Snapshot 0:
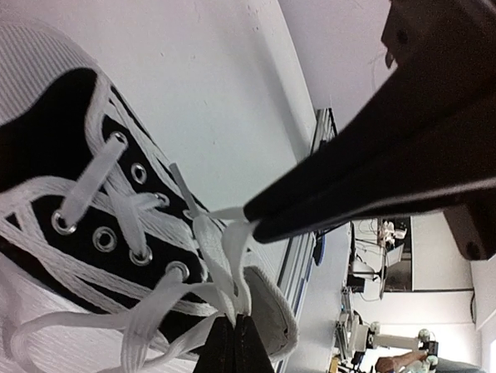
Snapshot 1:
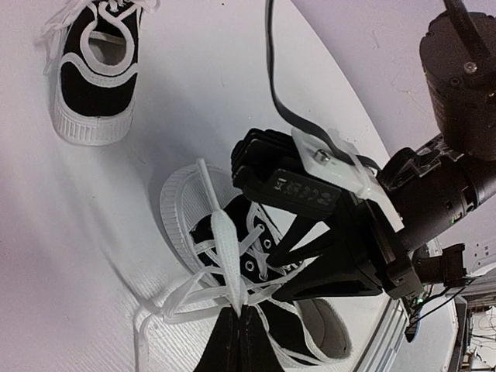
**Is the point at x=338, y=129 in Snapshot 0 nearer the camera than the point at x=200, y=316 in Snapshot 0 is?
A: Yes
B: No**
B

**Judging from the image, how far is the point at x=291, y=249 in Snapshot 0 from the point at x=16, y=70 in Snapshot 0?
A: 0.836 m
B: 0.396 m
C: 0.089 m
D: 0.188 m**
B

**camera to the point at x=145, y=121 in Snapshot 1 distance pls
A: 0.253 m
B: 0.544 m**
A

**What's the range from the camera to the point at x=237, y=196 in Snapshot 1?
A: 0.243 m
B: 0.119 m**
A

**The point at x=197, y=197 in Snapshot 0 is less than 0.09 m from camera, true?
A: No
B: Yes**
A

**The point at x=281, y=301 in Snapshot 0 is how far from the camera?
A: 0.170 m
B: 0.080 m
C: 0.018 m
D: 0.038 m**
A

